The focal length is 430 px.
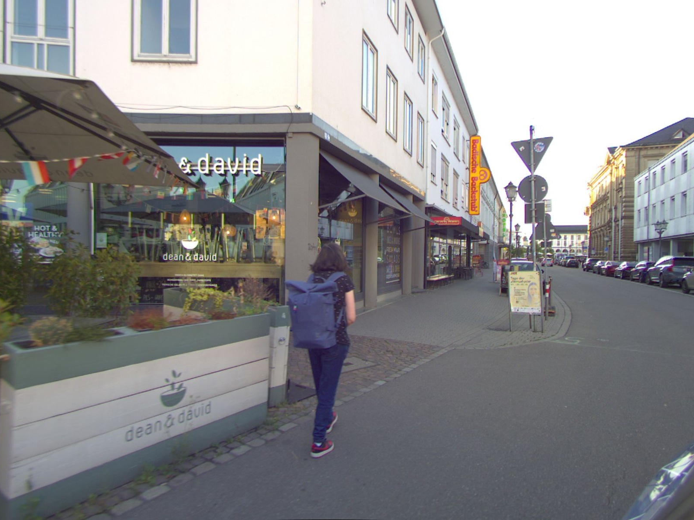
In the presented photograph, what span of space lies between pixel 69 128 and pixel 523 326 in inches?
360

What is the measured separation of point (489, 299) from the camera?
1558 cm

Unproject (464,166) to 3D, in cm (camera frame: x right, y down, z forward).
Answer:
(841, -648, 3109)

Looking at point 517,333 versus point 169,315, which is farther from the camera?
point 517,333

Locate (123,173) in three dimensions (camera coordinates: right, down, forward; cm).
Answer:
(-340, -126, 640)

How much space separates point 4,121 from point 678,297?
67.6ft

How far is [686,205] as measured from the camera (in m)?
40.2

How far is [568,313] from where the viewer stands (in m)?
12.0

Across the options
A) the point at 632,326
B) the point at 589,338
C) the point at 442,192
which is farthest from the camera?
the point at 442,192

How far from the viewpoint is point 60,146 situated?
5692 mm

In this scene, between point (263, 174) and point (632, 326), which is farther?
point (632, 326)

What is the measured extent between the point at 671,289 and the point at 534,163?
55.2ft

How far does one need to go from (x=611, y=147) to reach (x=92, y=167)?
8220 centimetres

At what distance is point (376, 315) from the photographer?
35.1ft

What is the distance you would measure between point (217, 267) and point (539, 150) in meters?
8.62

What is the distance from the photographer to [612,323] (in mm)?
10047

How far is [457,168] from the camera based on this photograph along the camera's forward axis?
91.7 ft

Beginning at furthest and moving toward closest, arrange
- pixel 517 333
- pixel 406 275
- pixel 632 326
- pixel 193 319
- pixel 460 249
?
pixel 460 249 → pixel 406 275 → pixel 632 326 → pixel 517 333 → pixel 193 319

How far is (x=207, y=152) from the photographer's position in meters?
8.59

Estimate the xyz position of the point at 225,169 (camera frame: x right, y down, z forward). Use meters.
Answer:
(-2.57, -1.83, 8.95)

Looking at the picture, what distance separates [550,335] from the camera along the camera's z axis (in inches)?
336

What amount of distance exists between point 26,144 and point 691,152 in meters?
49.6

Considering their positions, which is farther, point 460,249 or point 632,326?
point 460,249
